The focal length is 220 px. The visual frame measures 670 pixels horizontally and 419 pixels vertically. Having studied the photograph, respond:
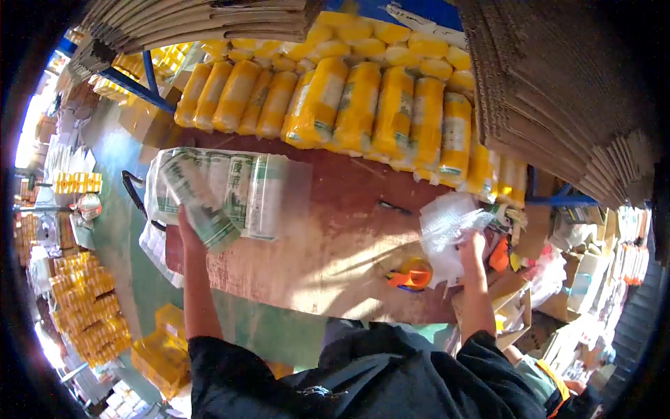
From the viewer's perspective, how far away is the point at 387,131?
1.586ft

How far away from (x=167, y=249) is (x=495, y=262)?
1428 mm

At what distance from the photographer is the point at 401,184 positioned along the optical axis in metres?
0.730

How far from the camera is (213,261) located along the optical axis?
72.7 centimetres

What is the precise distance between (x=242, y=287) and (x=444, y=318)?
0.846 meters

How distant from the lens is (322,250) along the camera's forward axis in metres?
0.743

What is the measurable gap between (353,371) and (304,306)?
45.5 centimetres

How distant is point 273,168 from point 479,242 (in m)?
0.613

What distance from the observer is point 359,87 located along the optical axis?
47.9cm

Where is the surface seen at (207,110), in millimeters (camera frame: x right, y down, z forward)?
(-433, -329, 542)

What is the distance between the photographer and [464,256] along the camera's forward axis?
0.524 metres

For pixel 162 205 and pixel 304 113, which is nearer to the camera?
pixel 304 113

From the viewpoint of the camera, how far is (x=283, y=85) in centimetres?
62.0

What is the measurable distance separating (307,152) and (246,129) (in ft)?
0.770

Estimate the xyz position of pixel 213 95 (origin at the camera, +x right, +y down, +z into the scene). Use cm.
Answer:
(-41.9, -38.3, 53.5)

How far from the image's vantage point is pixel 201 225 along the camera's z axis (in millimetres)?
385

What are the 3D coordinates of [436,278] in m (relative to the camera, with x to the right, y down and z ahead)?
(0.353, 0.245, 0.721)

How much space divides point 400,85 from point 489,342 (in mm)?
636

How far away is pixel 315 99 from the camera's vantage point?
0.485 metres
